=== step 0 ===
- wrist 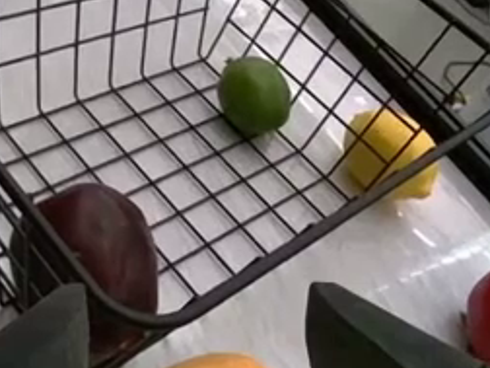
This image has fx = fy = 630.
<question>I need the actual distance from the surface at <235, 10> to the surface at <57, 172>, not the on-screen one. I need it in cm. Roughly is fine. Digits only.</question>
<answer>26</answer>
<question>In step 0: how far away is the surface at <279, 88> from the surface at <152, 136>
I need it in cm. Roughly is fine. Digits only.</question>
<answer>9</answer>
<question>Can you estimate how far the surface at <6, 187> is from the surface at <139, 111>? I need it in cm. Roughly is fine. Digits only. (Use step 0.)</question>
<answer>23</answer>
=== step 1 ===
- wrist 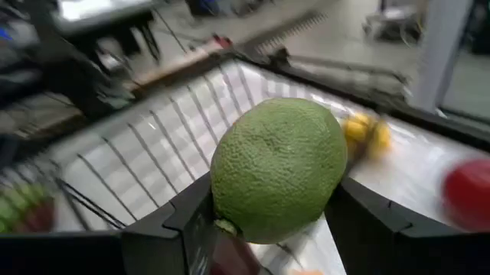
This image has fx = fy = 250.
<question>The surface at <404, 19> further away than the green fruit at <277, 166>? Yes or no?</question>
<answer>yes</answer>
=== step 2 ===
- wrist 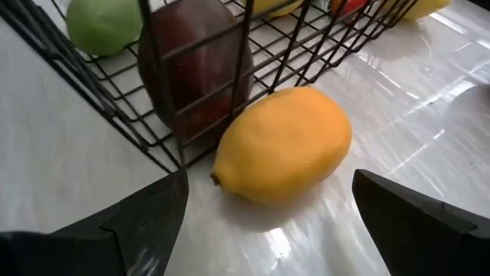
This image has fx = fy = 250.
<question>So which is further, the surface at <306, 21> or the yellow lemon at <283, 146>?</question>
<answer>surface at <306, 21></answer>
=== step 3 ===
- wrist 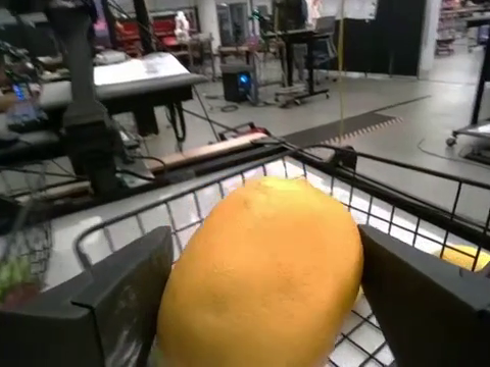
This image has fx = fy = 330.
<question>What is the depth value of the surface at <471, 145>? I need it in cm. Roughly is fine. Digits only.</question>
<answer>312</answer>
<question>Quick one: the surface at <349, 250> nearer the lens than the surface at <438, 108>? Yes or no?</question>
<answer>yes</answer>
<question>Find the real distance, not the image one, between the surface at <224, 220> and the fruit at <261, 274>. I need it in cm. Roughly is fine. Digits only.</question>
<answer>2</answer>
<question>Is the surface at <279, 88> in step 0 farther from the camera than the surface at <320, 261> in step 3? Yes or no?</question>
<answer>yes</answer>
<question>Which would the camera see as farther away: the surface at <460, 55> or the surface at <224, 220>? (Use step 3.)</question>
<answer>surface at <460, 55></answer>
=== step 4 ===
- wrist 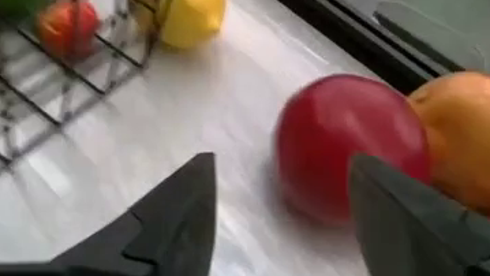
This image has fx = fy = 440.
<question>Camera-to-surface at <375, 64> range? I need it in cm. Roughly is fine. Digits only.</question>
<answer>30</answer>
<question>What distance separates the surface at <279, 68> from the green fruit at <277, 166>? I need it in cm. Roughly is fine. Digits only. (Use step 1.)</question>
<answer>53</answer>
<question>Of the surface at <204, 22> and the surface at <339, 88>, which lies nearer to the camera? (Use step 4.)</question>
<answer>surface at <339, 88></answer>
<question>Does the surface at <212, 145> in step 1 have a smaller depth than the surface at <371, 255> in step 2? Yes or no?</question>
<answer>no</answer>
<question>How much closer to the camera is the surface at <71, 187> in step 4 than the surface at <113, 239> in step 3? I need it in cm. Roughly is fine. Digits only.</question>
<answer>29</answer>
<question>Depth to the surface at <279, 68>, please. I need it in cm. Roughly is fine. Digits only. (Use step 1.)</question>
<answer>58</answer>
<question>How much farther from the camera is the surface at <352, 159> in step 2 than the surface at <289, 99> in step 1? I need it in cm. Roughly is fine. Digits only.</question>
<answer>6</answer>
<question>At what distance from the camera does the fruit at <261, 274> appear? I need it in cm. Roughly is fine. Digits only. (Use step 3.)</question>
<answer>8</answer>
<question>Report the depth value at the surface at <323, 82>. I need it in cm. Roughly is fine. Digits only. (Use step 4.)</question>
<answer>22</answer>
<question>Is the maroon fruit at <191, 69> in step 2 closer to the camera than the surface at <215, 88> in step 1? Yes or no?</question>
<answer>yes</answer>
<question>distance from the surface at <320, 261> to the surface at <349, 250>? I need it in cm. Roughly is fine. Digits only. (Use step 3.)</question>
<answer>1</answer>
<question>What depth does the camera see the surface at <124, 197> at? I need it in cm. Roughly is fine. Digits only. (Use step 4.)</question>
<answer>21</answer>
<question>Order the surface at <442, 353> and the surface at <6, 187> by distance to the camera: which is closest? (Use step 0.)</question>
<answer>surface at <442, 353></answer>
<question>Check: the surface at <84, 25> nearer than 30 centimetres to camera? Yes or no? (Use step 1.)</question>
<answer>no</answer>
